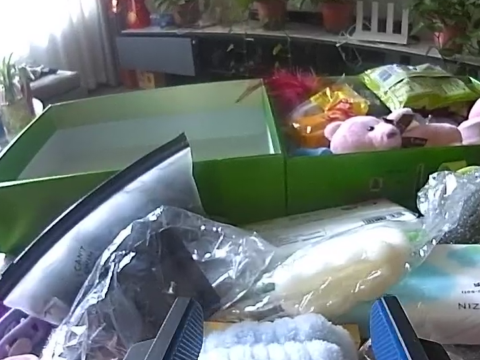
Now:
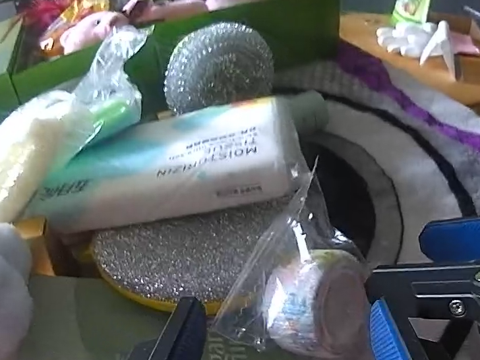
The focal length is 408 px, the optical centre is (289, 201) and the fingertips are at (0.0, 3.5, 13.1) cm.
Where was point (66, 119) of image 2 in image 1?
[405, 247]
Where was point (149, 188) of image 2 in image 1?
[454, 318]
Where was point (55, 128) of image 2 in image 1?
[399, 253]
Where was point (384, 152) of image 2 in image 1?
out of view
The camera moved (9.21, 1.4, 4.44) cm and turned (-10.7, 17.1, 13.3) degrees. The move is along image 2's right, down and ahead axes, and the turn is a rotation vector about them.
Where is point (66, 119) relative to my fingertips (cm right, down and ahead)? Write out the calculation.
Same point in image 1: (405, 247)
Lens distortion: too large to triangulate
Depth: about 14.7 cm
Right of the camera: about -9.1 cm
Down from the camera: about -3.3 cm
Offset = (right, down, depth) - fingertips = (-9.1, -3.3, 14.7) - (0.0, 3.5, 13.1) = (-9.1, -6.8, 1.6) cm
Between the fingers? no
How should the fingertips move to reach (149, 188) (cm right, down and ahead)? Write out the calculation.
Same point in image 1: (454, 318)
Lens distortion: too large to triangulate
Depth: about 17.2 cm
Right of the camera: about -6.2 cm
Down from the camera: about -0.5 cm
Offset = (right, down, depth) - fingertips = (-6.2, -0.5, 17.2) - (0.0, 3.5, 13.1) = (-6.2, -4.0, 4.1) cm
Between the fingers? no
